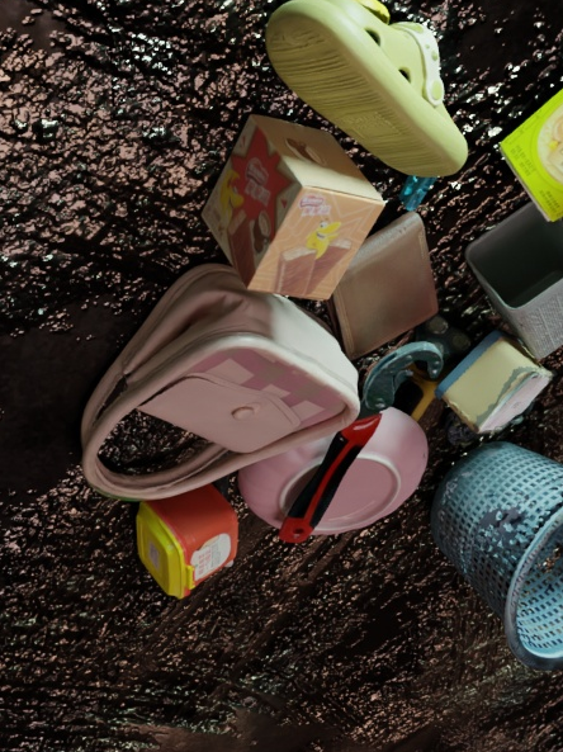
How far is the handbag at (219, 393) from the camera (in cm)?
98.7
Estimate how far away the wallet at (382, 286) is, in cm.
102.5
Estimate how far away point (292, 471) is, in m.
1.127
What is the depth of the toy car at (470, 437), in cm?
125.0
